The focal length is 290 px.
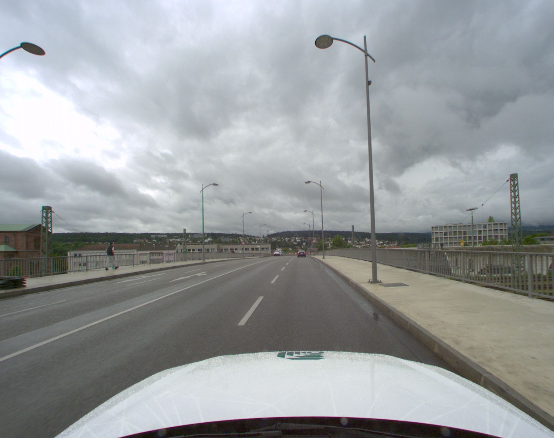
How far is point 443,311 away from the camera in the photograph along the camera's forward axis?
5.47 metres

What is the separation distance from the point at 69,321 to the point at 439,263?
10.8 m

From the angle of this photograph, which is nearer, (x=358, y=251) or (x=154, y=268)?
(x=154, y=268)

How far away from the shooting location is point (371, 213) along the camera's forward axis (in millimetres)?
9721

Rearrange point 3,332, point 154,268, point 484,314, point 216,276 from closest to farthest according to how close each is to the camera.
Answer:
1. point 484,314
2. point 3,332
3. point 216,276
4. point 154,268

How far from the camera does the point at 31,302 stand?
30.4ft

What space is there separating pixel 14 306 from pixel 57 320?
135 inches

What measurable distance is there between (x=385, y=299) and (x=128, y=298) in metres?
7.65

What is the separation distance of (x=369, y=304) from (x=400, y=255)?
7.28m

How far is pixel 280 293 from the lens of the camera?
9.13m

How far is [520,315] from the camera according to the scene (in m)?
4.84

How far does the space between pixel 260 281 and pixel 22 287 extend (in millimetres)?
9166

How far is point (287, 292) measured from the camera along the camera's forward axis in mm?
9395

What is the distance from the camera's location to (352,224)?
70047mm

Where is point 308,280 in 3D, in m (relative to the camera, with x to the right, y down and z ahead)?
(1.39, 2.66, 12.21)

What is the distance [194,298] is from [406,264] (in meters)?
9.44

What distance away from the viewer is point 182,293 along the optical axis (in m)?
9.44

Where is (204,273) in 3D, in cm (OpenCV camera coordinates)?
(-403, 308, 1631)

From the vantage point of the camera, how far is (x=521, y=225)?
21.1 metres

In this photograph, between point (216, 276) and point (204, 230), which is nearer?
point (216, 276)

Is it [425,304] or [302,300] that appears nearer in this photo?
[425,304]

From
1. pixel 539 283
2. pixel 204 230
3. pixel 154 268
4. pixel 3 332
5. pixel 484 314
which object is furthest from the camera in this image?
pixel 204 230

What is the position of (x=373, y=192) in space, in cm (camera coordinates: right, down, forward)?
(340, -89, 988)
